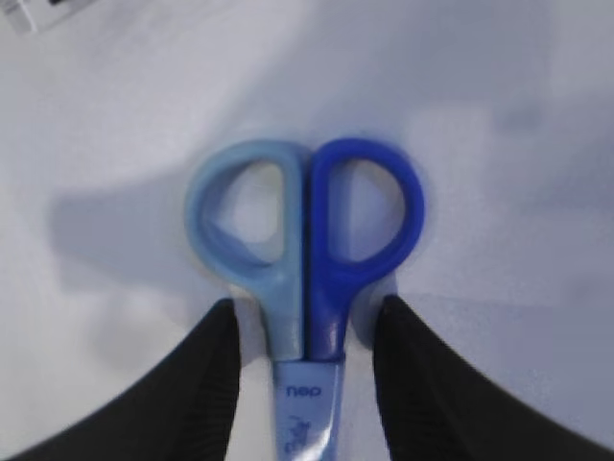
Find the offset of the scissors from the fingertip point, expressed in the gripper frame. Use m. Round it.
Along the gripper's own axes, the scissors is offset from the fingertips by 0.00 m to the right, 0.01 m up and 0.01 m back.
